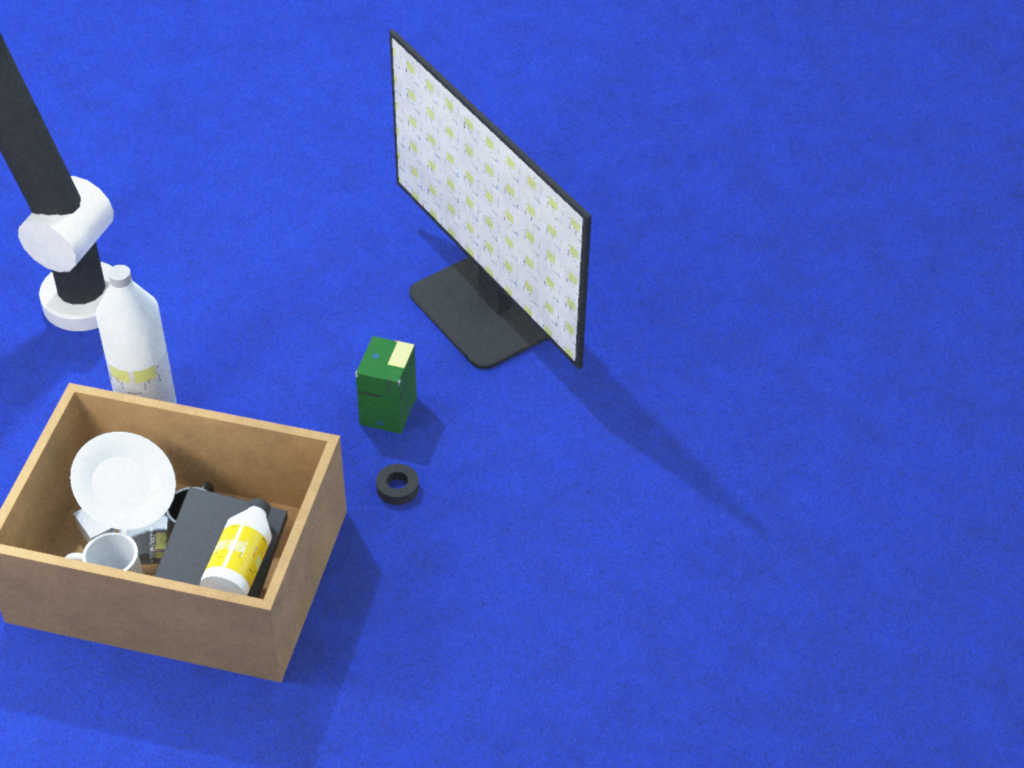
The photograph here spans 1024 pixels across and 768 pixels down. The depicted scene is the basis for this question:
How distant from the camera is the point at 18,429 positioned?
2.745 meters

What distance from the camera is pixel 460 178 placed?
2.774m

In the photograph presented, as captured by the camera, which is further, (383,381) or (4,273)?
(4,273)

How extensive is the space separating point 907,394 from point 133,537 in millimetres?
1186

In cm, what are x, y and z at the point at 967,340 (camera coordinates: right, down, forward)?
(72.2, -6.9, 289.1)

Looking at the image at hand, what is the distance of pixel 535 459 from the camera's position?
2.718 meters

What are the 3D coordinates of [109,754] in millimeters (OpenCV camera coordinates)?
(-525, 483, 2378)

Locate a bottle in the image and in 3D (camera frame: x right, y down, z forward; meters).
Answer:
(134, 339), at (-0.532, -0.063, 2.572)

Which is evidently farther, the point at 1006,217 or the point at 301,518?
the point at 1006,217

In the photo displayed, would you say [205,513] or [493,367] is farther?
[493,367]

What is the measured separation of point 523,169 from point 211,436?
0.580 metres

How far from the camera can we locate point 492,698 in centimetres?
244.2

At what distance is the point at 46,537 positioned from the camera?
8.429ft

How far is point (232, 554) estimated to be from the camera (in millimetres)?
2378

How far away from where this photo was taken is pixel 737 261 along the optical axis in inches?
118.27

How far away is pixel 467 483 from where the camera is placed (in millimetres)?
2686

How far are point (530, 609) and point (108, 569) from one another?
0.580 m

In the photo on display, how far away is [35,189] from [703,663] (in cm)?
119.6
